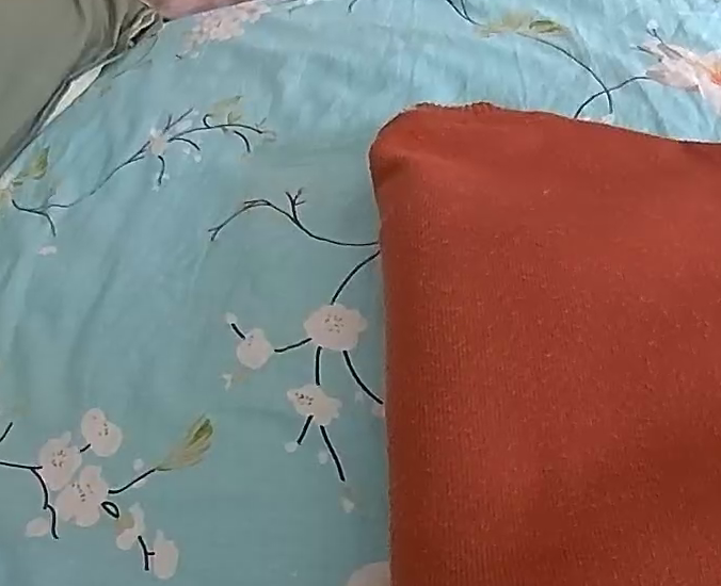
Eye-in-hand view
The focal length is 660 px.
1. Please tell me the depth of the point at 563,133 as seen from the camera.
Roughly 308mm
2. The point at 165,434 — depth?
Roughly 258mm
3. What depth does the camera see the point at 647,240 at?
Roughly 241mm
4. Guess how far the point at 702,336 is from the lens.
Roughly 202mm
5. I'd like the distance from the camera to the point at 78,445.
Roughly 261mm
6. Any idea how far the point at 702,336 is from the point at 193,555?
Roughly 192mm
